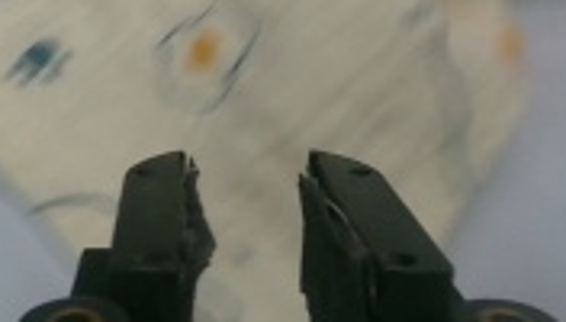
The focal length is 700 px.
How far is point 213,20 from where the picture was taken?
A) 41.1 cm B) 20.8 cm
B) 20.8 cm
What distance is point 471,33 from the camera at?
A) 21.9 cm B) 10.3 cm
A) 21.9 cm
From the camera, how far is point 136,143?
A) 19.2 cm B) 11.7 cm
A) 19.2 cm
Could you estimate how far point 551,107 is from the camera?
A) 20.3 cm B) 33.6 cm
A) 20.3 cm
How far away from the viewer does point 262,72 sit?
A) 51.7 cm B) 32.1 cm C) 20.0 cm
C) 20.0 cm
